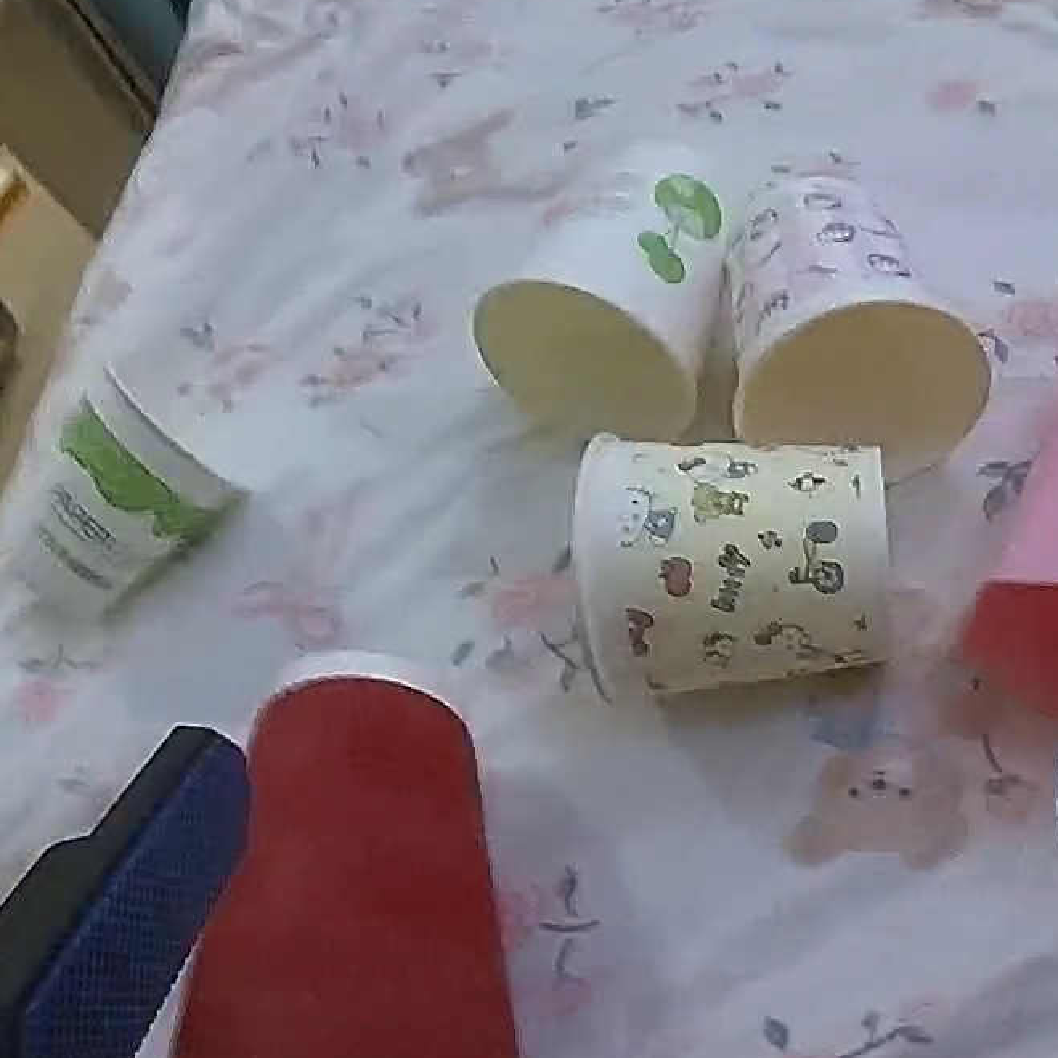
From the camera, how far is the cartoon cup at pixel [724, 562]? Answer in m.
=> In camera coordinates, the cartoon cup at pixel [724, 562] has a depth of 0.220 m.
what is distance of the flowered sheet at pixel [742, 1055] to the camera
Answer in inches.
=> Along the camera's viewing axis, the flowered sheet at pixel [742, 1055] is 7.7 in out.
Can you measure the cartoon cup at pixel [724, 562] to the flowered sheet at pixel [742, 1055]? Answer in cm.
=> The Euclidean distance from the cartoon cup at pixel [724, 562] to the flowered sheet at pixel [742, 1055] measures 11.6 cm.
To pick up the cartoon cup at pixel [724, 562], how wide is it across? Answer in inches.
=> A gripper closing on the cartoon cup at pixel [724, 562] needs an opening of about 2.8 in.
